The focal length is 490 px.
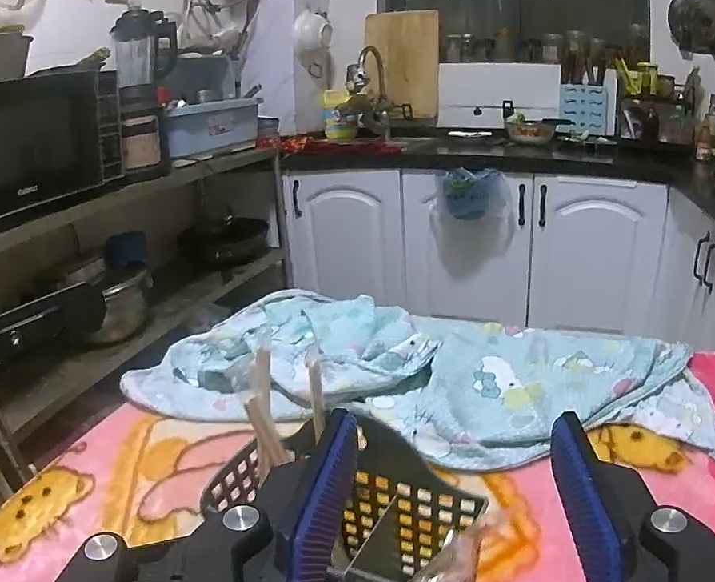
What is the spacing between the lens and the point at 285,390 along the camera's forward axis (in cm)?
58.9

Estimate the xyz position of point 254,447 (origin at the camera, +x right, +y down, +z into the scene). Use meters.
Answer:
(-0.078, 0.113, 0.343)

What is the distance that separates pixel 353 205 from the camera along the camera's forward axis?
1597mm

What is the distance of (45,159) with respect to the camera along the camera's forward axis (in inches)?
32.75

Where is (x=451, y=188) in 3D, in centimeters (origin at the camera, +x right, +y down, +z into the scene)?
(25.6, -28.6, 133.2)

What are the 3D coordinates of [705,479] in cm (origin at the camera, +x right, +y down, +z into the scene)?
(32.7, 18.5, 36.1)

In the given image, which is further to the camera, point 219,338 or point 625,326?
point 625,326

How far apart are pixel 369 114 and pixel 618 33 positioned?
3.488 ft

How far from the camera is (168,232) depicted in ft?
5.439

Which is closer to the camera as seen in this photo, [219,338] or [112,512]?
[112,512]

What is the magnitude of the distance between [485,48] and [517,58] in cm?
13.6

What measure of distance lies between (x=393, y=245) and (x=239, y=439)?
1.139 meters

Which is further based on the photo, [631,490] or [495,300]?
[495,300]

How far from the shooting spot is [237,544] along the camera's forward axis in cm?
7.5

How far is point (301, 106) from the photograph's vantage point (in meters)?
1.895

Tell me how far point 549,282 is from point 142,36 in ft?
4.516

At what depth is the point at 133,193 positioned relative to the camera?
1068mm

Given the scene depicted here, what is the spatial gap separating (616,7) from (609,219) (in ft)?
3.294

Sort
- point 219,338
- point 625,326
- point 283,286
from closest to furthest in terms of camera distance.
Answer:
point 219,338 → point 625,326 → point 283,286

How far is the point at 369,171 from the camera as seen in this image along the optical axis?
153.5 cm

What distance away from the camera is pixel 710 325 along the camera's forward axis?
813mm

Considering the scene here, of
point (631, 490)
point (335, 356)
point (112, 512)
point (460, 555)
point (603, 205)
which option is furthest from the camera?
point (603, 205)

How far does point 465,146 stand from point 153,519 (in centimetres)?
144.8
